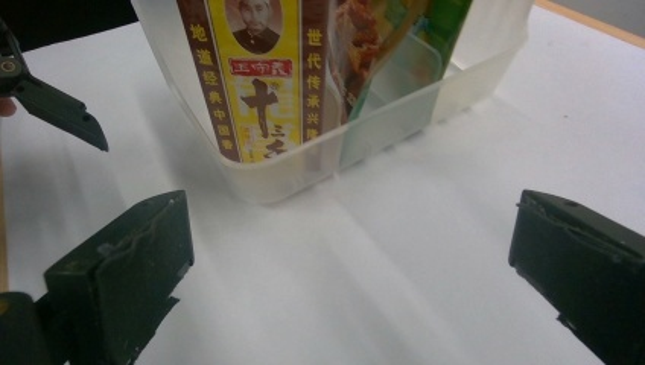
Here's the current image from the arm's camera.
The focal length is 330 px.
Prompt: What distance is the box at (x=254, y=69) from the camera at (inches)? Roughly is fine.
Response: 6 inches

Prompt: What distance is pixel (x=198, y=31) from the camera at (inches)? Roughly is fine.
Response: 5 inches

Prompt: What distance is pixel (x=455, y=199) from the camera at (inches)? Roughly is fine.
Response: 8 inches

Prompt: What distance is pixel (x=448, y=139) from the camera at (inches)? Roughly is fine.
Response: 9 inches

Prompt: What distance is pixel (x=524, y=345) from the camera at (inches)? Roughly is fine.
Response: 6 inches

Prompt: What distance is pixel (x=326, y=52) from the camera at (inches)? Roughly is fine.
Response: 6 inches

